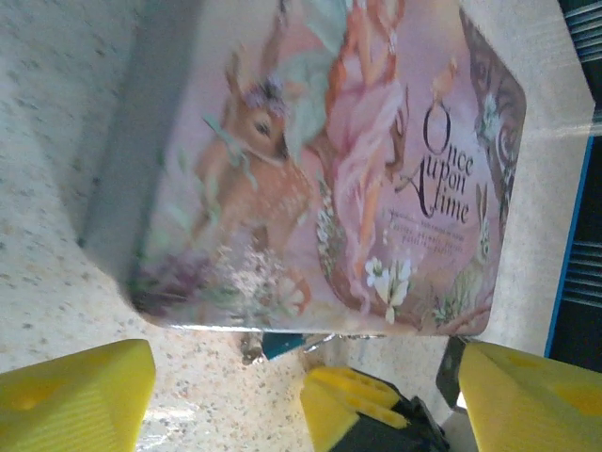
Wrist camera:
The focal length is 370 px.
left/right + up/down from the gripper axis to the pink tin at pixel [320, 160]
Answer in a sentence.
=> In the tool frame, pointing the fingers straight at the pink tin at pixel [320, 160] calls for a shift of 0.5 cm to the right and 3.2 cm up.
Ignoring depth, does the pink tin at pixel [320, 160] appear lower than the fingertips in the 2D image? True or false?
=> False.
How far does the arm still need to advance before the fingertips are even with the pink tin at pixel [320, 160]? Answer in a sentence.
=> Counting only the direction the gripper points, the pink tin at pixel [320, 160] is ahead of the jaw tips by 6.7 cm.
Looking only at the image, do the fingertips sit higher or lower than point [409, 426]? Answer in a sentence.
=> In the image, the fingertips appear higher than point [409, 426].
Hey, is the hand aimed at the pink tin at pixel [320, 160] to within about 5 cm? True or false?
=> True.
